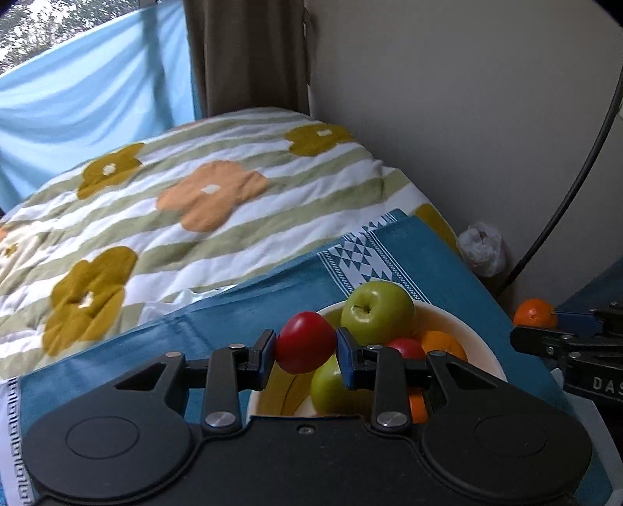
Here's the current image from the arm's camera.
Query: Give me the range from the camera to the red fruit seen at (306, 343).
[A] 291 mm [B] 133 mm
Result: B
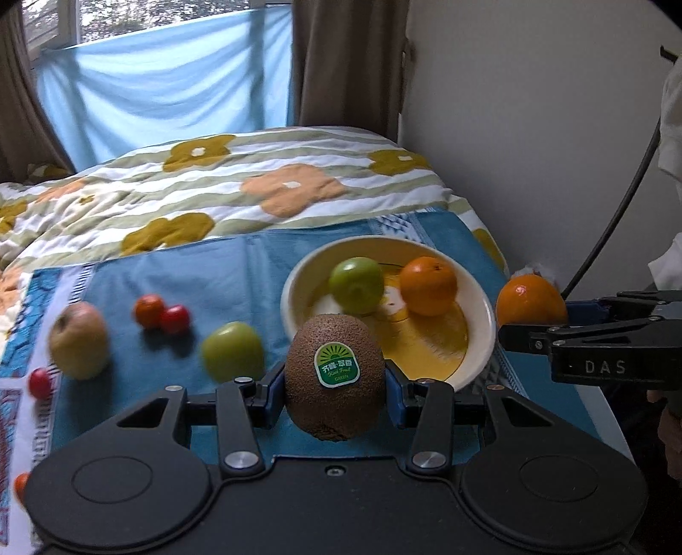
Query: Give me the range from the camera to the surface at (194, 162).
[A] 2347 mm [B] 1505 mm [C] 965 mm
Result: C
